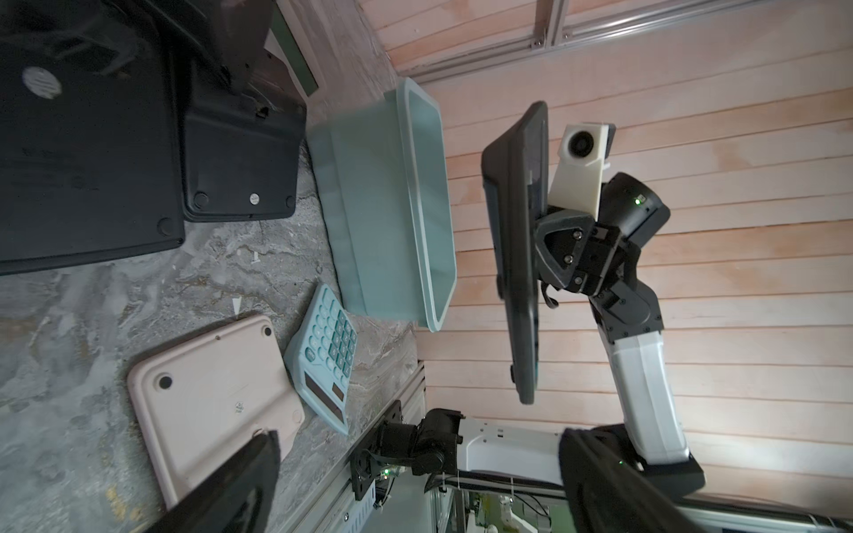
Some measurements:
[request] Figure out whether the storage box at pixel [383, 208] lies left or right of the hand.
[reply] From what I can see, left.
[request] If the end effector travels 0.1 m straight along where it's pointed, does it stop short of the storage box at pixel [383, 208]?
[reply] yep
